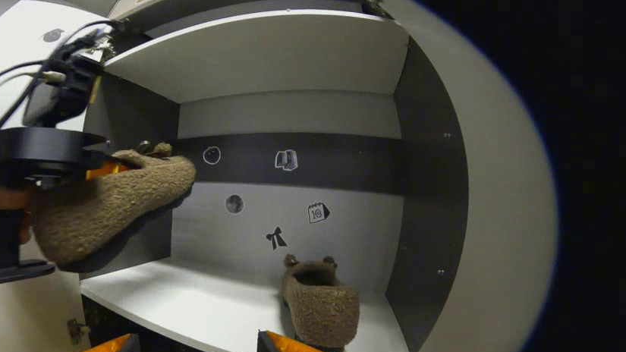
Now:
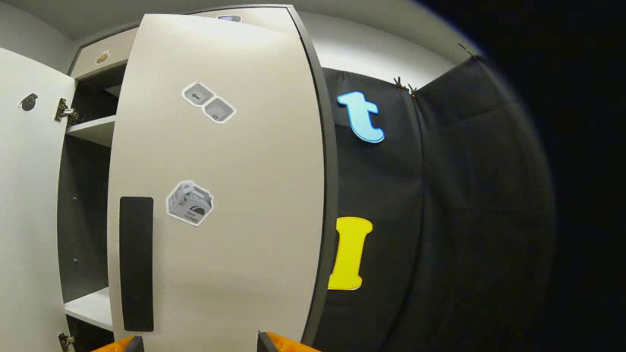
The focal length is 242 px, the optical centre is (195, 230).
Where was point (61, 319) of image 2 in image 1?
[74, 303]
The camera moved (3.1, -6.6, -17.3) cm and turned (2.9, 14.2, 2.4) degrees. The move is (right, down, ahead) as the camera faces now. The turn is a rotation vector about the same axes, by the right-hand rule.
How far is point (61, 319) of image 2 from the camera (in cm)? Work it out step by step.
In image 1: (74, 303)
Lens distortion: too large to triangulate
Estimated depth ≈ 46.0 cm
